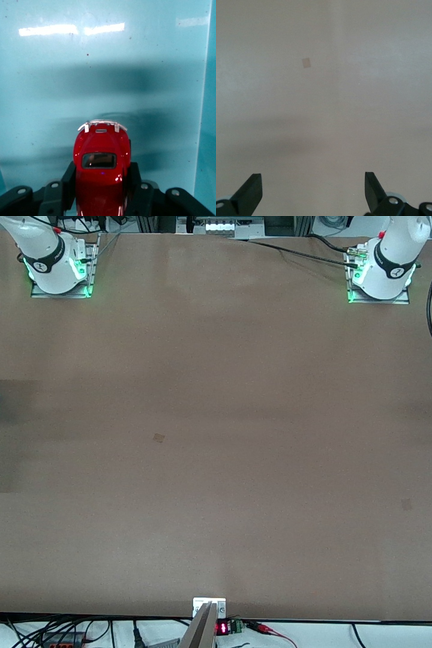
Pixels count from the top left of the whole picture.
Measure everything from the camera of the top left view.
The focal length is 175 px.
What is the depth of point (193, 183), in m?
0.215
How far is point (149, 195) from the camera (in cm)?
10.6
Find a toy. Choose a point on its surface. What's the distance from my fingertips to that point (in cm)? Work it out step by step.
Where the fingertips would meet: at (105, 172), depth ≈ 16.4 cm
Toy: at (101, 166), depth ≈ 12.3 cm
Ahead = object depth - fingertip depth = 12.3 - 16.4 = -4.1 cm
Right of the fingertips ≈ 0.0 cm
Down from the fingertips ≈ -1.9 cm
Distance = √(ahead² + right² + down²) = √((-4.1)² + 0.0² + (-1.9)²) = 4.5 cm
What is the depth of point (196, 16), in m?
0.161
